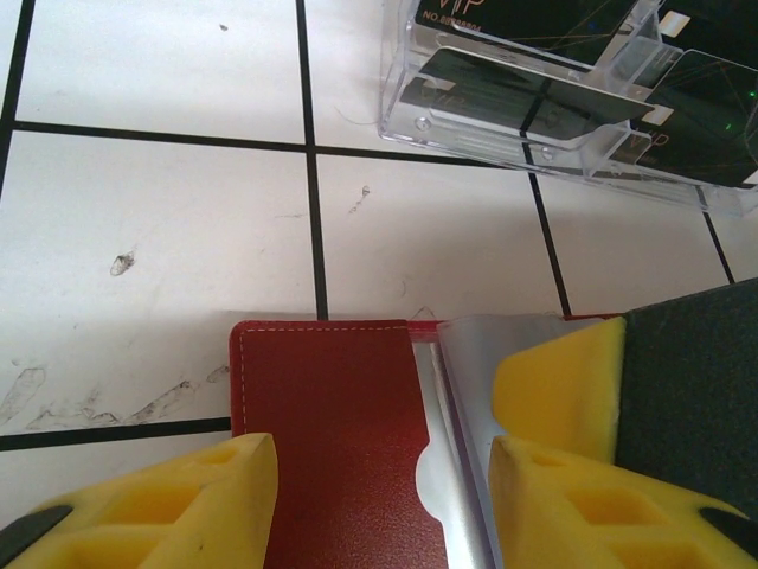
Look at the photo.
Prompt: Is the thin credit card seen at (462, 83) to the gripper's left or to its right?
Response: right

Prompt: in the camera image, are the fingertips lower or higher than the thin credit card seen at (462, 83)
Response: lower

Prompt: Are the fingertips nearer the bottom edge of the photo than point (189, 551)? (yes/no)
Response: no

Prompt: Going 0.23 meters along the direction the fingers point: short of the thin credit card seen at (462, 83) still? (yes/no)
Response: no

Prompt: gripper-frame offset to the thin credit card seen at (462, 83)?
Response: 0.031 meters right; 0.062 meters up; 0.130 meters forward

